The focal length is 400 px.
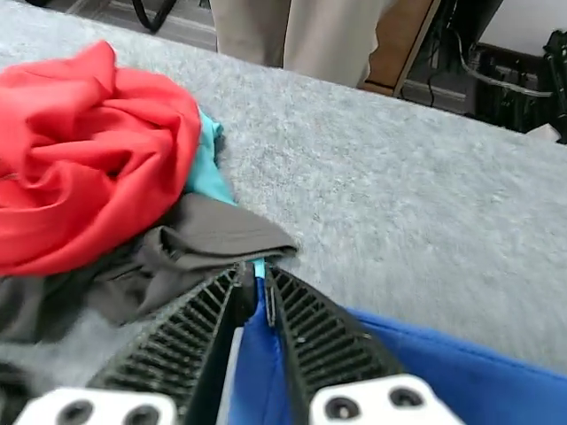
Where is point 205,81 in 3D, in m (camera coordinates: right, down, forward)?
(-0.064, -0.119, 0.381)

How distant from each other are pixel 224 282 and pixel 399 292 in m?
0.186

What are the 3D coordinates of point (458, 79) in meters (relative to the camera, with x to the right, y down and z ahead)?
(0.655, -0.454, 1.430)

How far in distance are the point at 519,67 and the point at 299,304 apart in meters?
1.574

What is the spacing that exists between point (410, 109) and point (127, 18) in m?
1.510

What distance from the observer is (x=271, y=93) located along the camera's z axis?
0.375 meters

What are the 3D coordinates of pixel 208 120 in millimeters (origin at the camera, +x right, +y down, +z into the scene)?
(-53, -71, 331)

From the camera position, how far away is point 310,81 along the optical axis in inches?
15.16

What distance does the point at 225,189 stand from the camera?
30.3 cm

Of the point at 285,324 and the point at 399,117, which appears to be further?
the point at 399,117

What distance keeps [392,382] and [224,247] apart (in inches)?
7.79

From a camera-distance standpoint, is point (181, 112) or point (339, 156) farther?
point (339, 156)

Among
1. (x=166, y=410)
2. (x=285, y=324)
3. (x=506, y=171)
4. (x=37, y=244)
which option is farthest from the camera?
(x=506, y=171)

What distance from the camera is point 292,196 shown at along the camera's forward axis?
0.315 metres

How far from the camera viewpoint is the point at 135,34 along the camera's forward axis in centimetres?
41.6

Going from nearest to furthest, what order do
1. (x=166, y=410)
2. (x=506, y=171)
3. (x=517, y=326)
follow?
(x=166, y=410), (x=517, y=326), (x=506, y=171)

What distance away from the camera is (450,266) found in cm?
28.7

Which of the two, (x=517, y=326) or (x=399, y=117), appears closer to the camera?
(x=517, y=326)

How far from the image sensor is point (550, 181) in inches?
13.01

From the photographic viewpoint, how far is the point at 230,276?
0.419ft

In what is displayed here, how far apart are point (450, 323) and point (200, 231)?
6.95 inches

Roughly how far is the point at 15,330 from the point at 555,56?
4.842 feet

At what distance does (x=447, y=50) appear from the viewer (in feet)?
4.926
